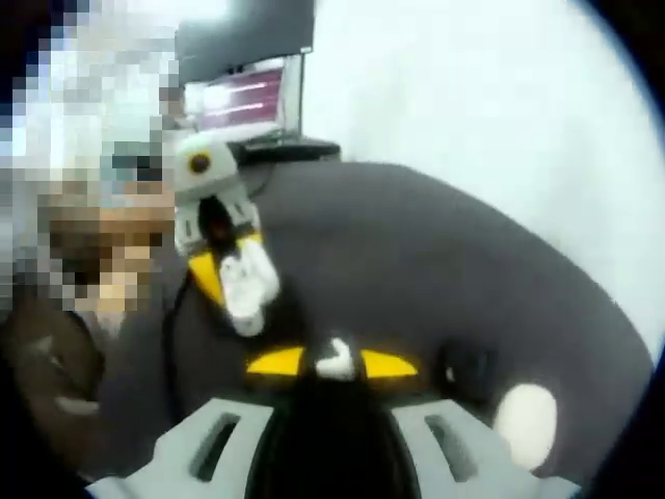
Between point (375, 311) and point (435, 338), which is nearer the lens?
point (435, 338)

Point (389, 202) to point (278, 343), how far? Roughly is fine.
13 inches

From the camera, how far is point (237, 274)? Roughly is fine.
6 inches

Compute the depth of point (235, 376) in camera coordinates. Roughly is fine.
4 inches

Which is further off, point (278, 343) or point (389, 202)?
point (389, 202)

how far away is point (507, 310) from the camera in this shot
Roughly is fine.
6 inches

